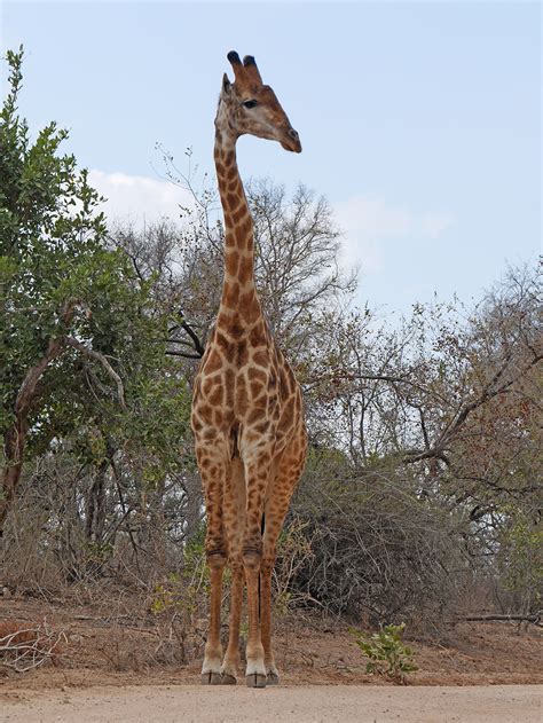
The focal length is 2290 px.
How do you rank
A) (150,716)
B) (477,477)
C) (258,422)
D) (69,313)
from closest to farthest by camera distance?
(150,716) → (258,422) → (69,313) → (477,477)

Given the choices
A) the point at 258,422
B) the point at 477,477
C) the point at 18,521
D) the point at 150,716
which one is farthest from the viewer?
the point at 477,477

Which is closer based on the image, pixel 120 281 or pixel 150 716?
pixel 150 716

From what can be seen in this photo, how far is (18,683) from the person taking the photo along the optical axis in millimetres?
15648

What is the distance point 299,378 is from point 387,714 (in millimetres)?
16467

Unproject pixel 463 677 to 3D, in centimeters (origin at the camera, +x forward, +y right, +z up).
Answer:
(2073, 173, -286)

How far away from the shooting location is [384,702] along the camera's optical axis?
14.1m

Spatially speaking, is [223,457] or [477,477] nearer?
[223,457]

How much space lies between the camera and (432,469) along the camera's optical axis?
32344 millimetres

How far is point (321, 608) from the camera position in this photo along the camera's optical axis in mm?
26219

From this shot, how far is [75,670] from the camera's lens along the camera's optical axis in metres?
17.4

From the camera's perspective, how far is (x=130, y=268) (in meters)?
21.0

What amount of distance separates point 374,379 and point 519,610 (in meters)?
4.00

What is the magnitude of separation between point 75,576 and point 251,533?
10607 millimetres

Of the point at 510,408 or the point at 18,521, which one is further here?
the point at 510,408

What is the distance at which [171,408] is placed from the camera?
2087 centimetres

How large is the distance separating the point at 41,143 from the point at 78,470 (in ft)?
23.3

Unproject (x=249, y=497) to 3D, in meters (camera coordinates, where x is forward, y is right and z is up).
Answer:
(16.11, -0.16, -0.96)

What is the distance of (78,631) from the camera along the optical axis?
21.0 meters

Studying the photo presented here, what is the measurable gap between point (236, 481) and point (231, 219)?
6.53 feet

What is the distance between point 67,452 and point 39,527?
2.94 ft

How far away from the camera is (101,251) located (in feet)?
68.7

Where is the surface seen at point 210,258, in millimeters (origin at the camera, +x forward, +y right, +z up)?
(33844, -904, 1521)
